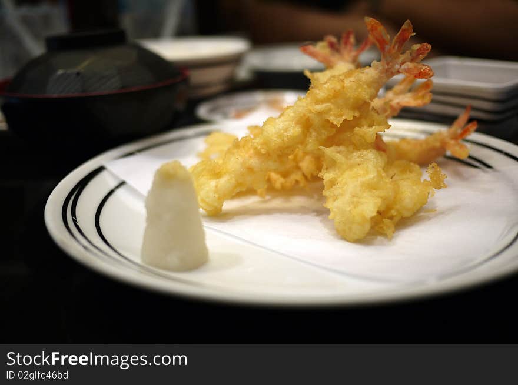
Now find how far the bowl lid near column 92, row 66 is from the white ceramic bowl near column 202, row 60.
~169 mm.
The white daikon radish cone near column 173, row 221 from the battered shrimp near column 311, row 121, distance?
~93 mm.
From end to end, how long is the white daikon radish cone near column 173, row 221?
~47 mm.
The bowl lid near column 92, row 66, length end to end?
~104 mm.
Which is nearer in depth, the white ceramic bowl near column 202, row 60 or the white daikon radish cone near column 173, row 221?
The white daikon radish cone.
